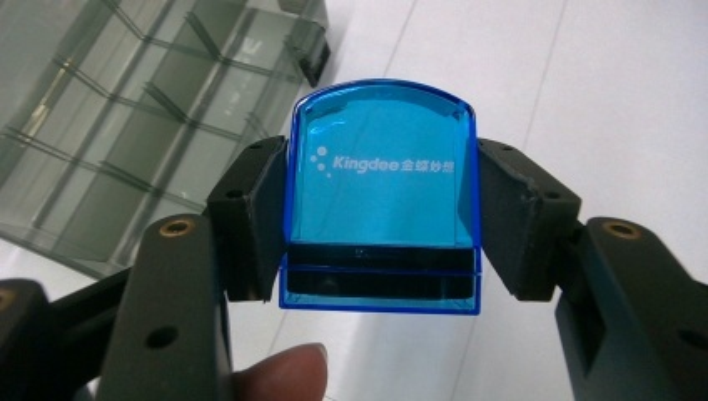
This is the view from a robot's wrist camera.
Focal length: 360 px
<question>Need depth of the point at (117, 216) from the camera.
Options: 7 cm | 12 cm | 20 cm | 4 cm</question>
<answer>20 cm</answer>
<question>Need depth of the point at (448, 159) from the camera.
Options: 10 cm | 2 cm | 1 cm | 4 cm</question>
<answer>10 cm</answer>
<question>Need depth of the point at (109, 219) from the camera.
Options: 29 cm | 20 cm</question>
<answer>20 cm</answer>
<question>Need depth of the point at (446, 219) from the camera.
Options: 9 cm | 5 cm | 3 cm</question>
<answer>9 cm</answer>
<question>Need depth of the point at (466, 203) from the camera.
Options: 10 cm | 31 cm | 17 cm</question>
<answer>10 cm</answer>
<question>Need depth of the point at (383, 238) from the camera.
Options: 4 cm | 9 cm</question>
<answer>9 cm</answer>
